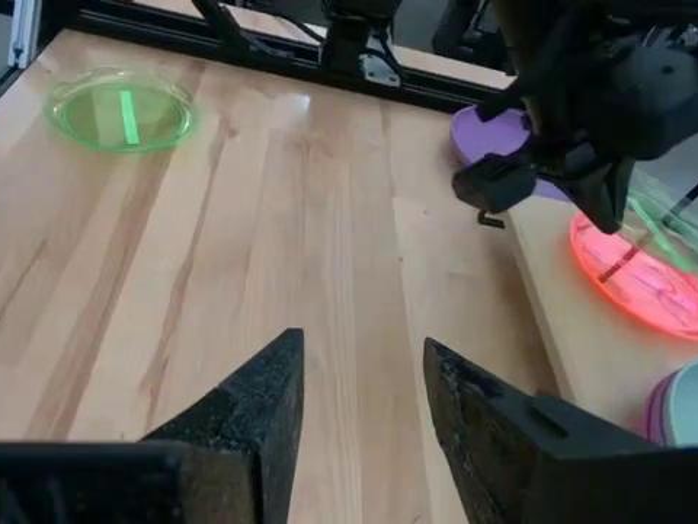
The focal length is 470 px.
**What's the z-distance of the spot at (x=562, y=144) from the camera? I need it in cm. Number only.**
32.3

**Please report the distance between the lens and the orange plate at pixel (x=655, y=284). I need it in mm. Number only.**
451

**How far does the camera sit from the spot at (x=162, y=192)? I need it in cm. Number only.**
42.7

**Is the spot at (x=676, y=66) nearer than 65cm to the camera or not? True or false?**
True.

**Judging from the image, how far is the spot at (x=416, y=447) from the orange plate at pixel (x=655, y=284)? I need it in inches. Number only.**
11.1

